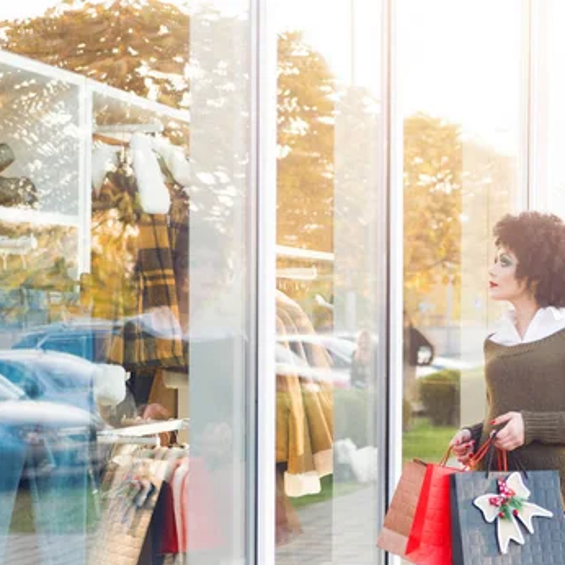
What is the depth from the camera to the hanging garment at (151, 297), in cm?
300.8
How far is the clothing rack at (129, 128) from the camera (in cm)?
294.2
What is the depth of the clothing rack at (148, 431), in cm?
302.0
